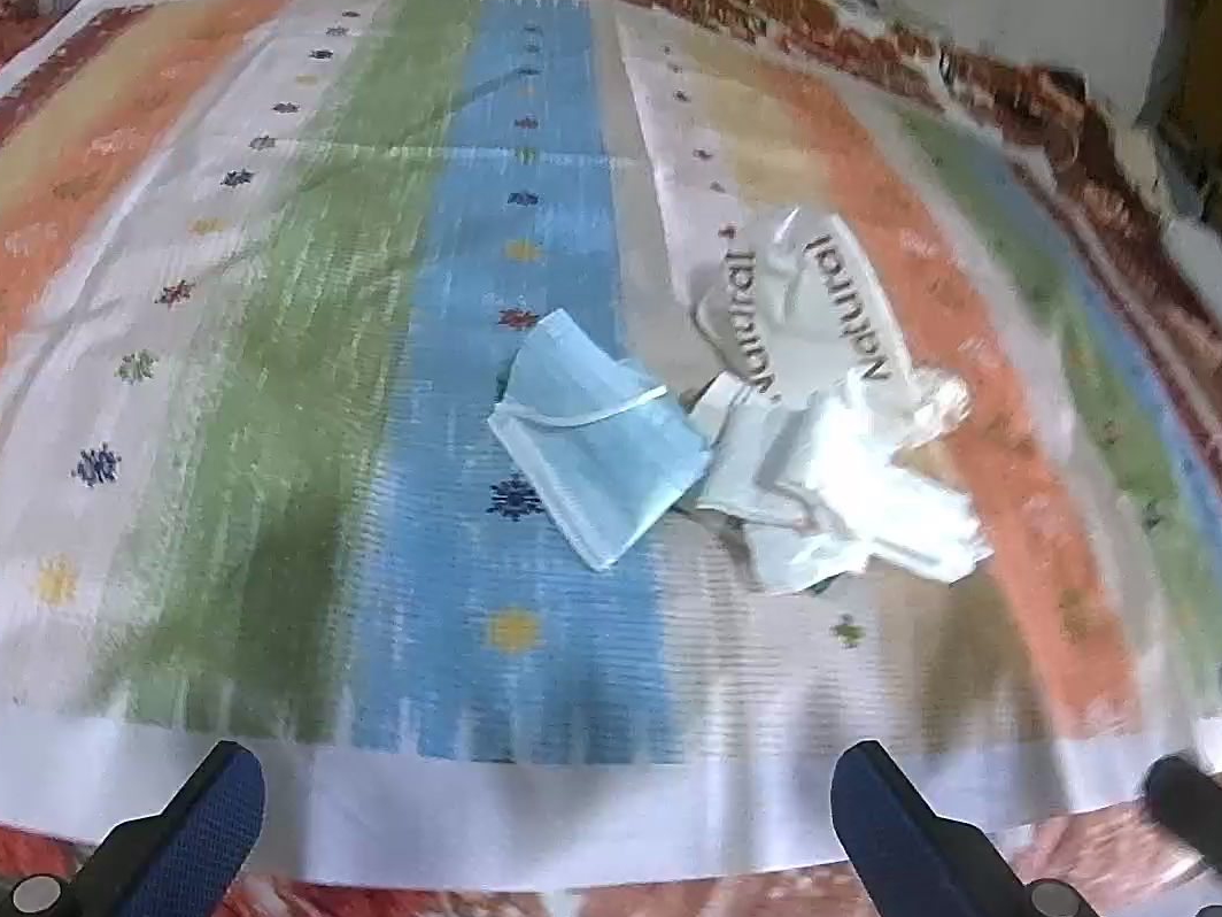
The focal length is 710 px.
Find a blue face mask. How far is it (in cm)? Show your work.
Position in the image: (600, 442)
Endpoints: (533, 486), (645, 373)
Size in the image = sqrt((645 - 533)^2 + (486 - 373)^2) = 159 px
Physical size: about 6.7 cm
Depth = focal length * physical size / size in the image = 710 * 6.7 / 159 = 29.9 cm
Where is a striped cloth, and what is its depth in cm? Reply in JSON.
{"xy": [261, 374], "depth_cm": 30.8}
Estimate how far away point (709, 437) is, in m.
0.299
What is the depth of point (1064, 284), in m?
0.547
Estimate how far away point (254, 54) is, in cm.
48.8
